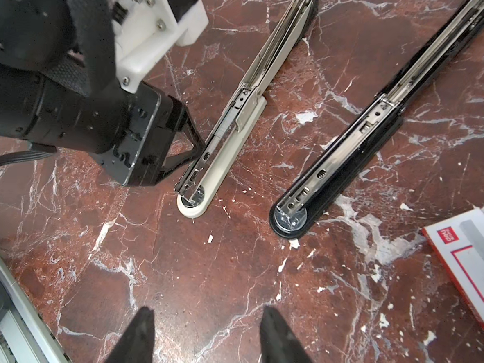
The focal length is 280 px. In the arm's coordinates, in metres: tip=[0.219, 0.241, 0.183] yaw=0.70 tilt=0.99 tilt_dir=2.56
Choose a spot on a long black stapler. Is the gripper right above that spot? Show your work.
Long black stapler: pixel (391, 105)
Where the gripper would land: (280, 312)
Error right in the picture ≈ 0.120 m
Error up in the picture ≈ 0.154 m
Picture right, in the arm's axes = (cos(yaw), sin(yaw)) = (cos(0.70), sin(0.70)) = (0.765, 0.644)
Picture up, in the arm's axes = (-sin(yaw), cos(yaw)) = (-0.644, 0.765)
Move = error right × picture right + error up × picture up = 0.120 × (0.765, 0.644) + 0.154 × (-0.644, 0.765) = (-0.007, 0.195) m
Goal = tip + move = (0.219, 0.241) + (-0.007, 0.195) = (0.212, 0.436) m
Length of the move = √((-0.007)² + 0.195²) = 0.195 m
Lined up (within 0.02 m)? 0.195 ≥ 0.02, so no
